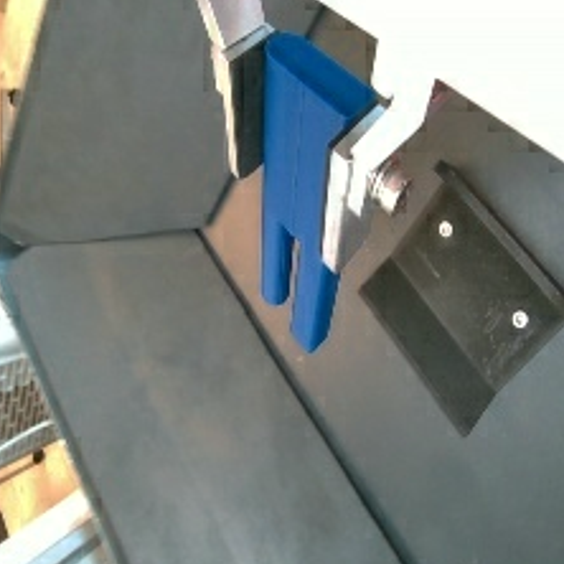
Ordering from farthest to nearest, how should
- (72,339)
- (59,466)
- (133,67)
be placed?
(59,466) → (72,339) → (133,67)

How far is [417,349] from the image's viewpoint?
32.5 cm

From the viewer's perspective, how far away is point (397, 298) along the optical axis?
34.0 cm

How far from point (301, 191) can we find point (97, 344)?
359mm

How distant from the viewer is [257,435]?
40.2 centimetres

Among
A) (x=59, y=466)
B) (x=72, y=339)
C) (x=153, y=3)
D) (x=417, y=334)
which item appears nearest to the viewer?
(x=417, y=334)

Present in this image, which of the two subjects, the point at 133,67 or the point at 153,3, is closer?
the point at 153,3

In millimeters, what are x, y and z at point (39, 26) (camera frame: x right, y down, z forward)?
(-227, -179, 361)

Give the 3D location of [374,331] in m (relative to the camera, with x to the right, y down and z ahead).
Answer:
(0.087, 0.035, 0.375)

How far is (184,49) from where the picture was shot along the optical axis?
372 mm

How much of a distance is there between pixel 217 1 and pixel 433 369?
27.4 cm

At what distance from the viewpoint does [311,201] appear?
5.43 inches

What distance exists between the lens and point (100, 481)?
1.260ft

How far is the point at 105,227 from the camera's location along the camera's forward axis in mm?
457

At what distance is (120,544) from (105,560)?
5.8 centimetres

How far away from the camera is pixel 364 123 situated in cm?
10.9

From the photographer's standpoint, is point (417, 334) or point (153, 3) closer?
point (417, 334)

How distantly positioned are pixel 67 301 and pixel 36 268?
0.052 m

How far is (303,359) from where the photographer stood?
0.418 meters

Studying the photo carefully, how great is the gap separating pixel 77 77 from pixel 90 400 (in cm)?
24.4

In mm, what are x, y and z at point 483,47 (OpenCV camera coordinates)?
(33, -28, 63)

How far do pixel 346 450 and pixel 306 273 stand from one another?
280 mm

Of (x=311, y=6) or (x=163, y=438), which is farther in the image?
(x=163, y=438)
